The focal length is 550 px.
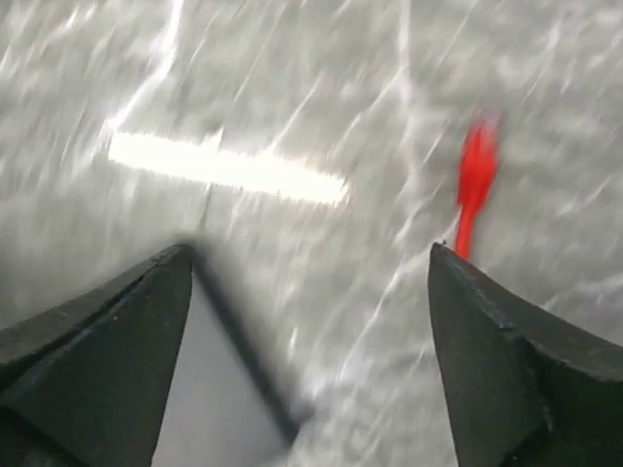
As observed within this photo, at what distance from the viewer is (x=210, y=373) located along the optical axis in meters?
0.23

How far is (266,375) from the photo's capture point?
24.7cm

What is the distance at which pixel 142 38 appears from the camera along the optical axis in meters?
0.26

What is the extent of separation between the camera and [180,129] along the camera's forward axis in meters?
0.25

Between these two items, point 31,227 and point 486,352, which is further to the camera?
point 31,227

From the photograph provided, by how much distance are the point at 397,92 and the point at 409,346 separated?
110 millimetres

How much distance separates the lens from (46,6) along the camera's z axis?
0.875ft

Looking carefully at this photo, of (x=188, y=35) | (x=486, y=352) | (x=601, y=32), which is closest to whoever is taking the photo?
(x=486, y=352)

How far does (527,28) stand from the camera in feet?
0.74

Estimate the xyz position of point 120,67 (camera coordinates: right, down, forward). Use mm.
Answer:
(-92, -80, 260)

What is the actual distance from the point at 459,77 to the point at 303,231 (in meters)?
0.10

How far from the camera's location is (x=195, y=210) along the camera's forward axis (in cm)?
25.3

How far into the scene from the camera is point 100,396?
0.09 metres

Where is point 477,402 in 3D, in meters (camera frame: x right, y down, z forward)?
(0.030, 0.030, 0.099)

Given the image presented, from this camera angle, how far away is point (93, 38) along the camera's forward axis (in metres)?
0.26

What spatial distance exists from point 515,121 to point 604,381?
0.19 metres

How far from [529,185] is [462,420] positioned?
14.3 cm

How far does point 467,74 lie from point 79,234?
7.61 inches

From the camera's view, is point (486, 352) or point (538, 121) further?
point (538, 121)

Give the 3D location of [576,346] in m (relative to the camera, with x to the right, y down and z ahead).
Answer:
(0.039, 0.017, 0.081)

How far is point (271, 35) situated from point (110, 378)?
0.19 metres

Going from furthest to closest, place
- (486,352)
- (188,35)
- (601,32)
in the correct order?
(188,35) > (601,32) > (486,352)
